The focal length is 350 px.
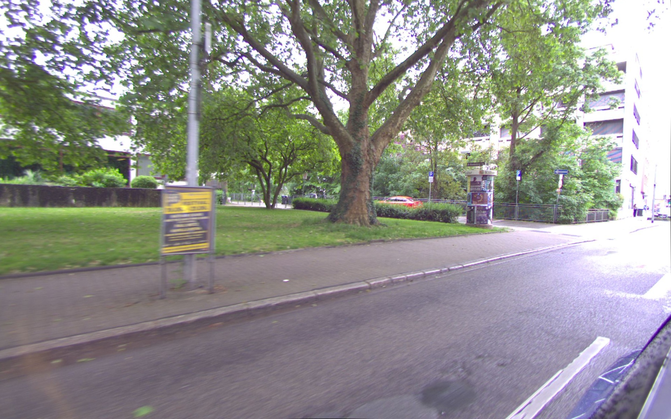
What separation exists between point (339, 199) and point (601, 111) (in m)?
41.1

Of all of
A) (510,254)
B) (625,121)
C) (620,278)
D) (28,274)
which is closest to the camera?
(28,274)

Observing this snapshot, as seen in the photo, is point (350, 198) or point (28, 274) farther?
point (350, 198)

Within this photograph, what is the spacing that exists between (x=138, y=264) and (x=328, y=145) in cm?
1919

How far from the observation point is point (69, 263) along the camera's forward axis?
6.06m

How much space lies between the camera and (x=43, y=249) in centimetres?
669

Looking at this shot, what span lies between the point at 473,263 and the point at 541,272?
4.68 ft

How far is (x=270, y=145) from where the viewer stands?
25692 millimetres

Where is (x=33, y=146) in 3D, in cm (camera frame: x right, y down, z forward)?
(-1293, -247, 1509)

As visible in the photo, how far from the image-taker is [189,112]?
514 centimetres

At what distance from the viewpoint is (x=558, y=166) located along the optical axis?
83.0ft

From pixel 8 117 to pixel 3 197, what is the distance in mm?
7920

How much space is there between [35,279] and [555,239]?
1619 centimetres

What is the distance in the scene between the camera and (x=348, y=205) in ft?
42.0

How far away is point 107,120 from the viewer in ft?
39.4

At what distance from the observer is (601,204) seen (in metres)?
28.5

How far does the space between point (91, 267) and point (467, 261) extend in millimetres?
7911

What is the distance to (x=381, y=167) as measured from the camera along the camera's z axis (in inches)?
1414

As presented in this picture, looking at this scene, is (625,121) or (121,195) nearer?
(121,195)

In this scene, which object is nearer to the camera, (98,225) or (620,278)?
(620,278)

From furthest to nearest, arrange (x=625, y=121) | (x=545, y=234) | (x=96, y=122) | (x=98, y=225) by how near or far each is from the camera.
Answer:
1. (x=625, y=121)
2. (x=545, y=234)
3. (x=96, y=122)
4. (x=98, y=225)

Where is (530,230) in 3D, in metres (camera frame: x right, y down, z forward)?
(9.90, 1.20, 17.20)

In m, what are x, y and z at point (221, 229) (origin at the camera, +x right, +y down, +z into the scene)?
(-3.57, 0.75, 11.32)
